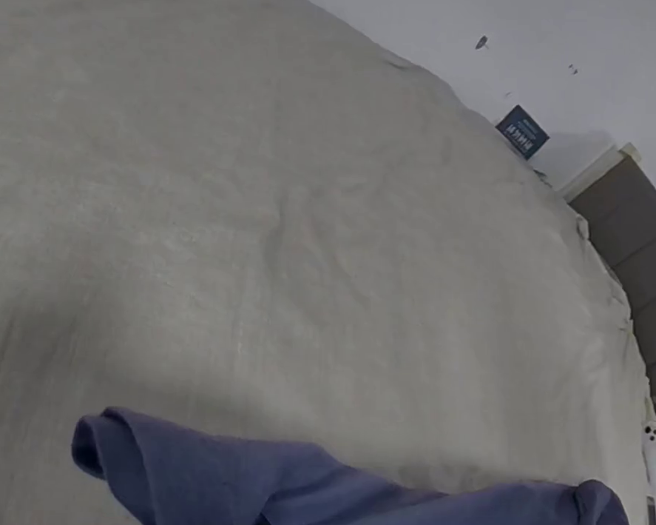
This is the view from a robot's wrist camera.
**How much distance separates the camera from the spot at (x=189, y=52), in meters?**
The depth is 0.379 meters.

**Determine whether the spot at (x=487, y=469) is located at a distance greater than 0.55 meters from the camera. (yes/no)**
no

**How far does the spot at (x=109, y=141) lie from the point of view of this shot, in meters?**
It's about 0.250 meters away.

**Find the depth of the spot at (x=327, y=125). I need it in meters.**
0.449 meters or so.

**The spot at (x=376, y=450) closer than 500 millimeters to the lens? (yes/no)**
yes

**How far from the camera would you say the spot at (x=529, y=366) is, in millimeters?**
The camera is 468 millimeters from the spot at (x=529, y=366).

